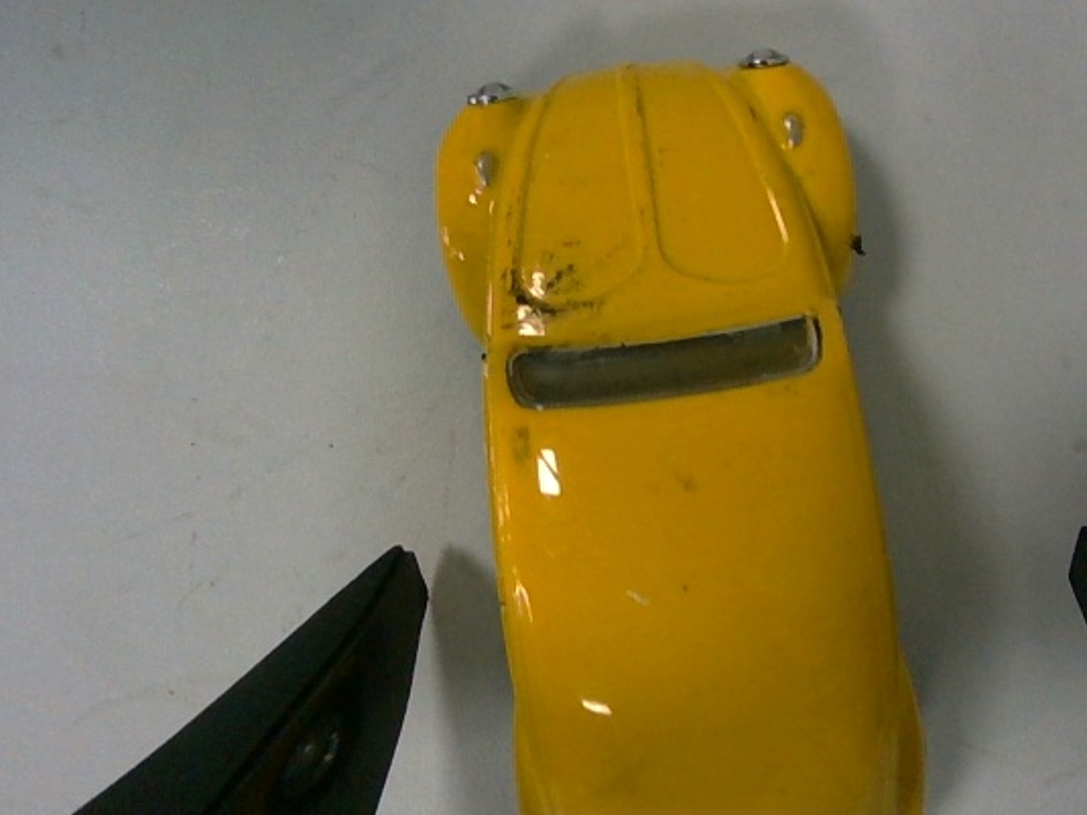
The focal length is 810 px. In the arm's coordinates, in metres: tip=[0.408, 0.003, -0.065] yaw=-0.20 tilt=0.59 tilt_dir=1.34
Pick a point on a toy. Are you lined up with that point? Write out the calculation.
Toy: pixel (677, 486)
Where the gripper would land: (710, 553)
Error right in the image ~ -0.006 m
Error up in the image ~ 0.009 m
Image right, in the arm's axes = (cos(yaw), sin(yaw)) = (cos(-0.20), sin(-0.20)) = (0.980, -0.199)
Image up, in the arm's axes = (-sin(yaw), cos(yaw)) = (0.199, 0.980)
Move = error right * image right + error up * image up = -0.006 * (0.980, -0.199) + 0.009 * (0.199, 0.980) = (-0.004, 0.010) m
New position = tip + move = (0.408, 0.003) + (-0.004, 0.010) = (0.404, 0.013) m
Length of the move = sqrt((-0.004)**2 + 0.010**2) = 0.011 m
Lined up (within 0.02 m)? 0.011 < 0.02, so yes
